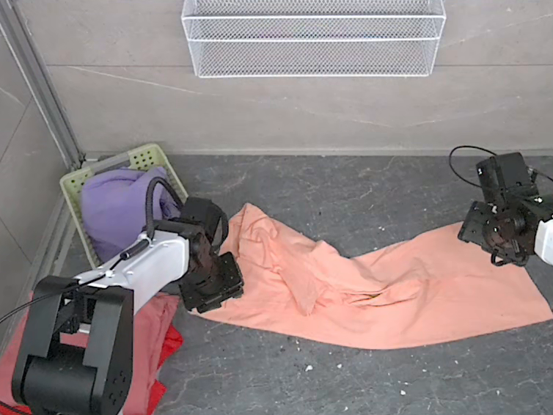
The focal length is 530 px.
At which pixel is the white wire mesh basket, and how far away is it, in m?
(235, 34), 0.953 m
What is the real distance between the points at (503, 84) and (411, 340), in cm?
56.6
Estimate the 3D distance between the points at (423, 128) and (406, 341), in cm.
49.8
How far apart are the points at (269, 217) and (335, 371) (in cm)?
34.5
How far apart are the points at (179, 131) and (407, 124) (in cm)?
51.6
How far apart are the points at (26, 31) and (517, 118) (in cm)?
102.8
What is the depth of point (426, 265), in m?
1.03
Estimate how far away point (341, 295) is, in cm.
98.3
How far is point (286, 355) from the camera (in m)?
0.93
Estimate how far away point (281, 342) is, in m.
0.94
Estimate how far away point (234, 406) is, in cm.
87.0
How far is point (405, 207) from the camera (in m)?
1.14
